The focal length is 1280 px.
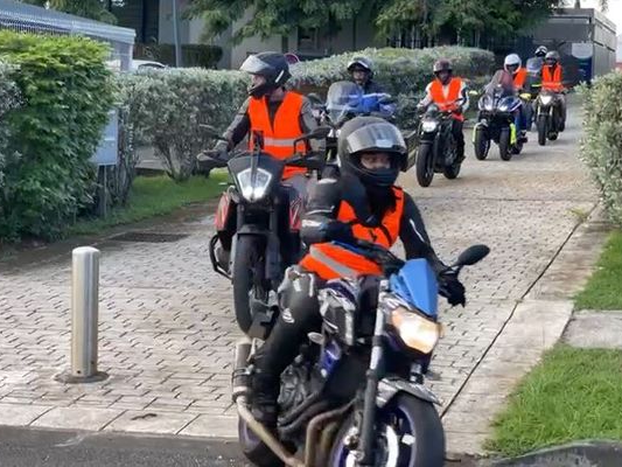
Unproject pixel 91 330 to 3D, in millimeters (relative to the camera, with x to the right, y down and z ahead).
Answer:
(-1324, 588, 7721)

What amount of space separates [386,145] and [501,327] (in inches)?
148

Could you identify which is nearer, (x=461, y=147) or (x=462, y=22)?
(x=461, y=147)

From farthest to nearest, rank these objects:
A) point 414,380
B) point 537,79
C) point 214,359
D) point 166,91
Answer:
point 537,79 → point 166,91 → point 214,359 → point 414,380

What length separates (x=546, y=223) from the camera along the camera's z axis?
45.5 ft

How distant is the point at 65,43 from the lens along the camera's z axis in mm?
12998

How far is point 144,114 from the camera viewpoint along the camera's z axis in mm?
15558

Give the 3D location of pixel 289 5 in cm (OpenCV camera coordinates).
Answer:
(-59, -637, 3578)

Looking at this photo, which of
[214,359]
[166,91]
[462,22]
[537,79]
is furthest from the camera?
[462,22]

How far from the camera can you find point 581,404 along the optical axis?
678 cm

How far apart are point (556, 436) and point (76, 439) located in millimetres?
2462

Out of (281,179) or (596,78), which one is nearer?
(281,179)

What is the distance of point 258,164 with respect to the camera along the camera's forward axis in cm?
816

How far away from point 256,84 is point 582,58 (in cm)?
3328

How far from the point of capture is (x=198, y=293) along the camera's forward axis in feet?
33.9

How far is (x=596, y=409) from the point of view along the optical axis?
6.69 meters

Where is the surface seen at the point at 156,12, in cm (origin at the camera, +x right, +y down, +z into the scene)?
(-513, -736, 4264)

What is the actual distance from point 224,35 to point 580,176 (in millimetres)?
23237

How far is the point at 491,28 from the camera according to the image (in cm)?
3505

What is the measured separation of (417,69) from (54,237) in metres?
14.1

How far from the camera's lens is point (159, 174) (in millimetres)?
17854

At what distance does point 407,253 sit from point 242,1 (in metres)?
31.3

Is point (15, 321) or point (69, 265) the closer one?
point (15, 321)
